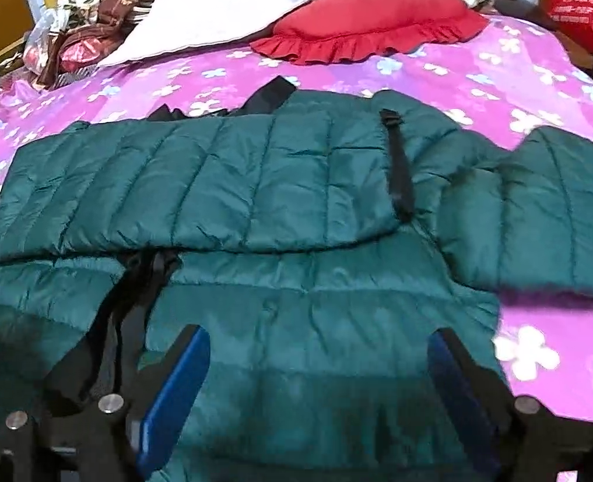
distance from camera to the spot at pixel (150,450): 65 millimeters.
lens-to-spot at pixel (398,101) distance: 310 millimeters.
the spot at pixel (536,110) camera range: 360 millimeters.
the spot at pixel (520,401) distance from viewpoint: 67 millimeters.
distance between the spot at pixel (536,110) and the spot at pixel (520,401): 437 millimeters.
